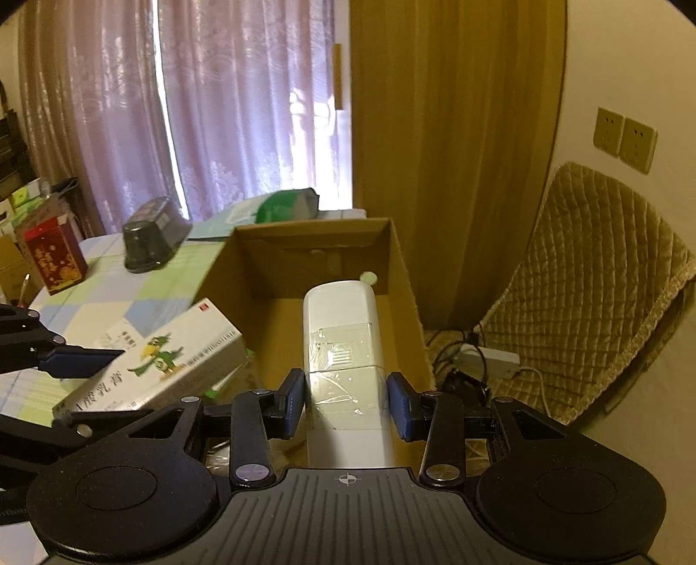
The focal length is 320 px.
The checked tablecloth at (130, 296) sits 20 in from the camera.
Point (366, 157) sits 25 in from the camera.
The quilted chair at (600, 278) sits 18 in from the camera.
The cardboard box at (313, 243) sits 17 in from the camera.
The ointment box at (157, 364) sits 6 in from the camera.
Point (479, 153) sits 25 in from the camera.
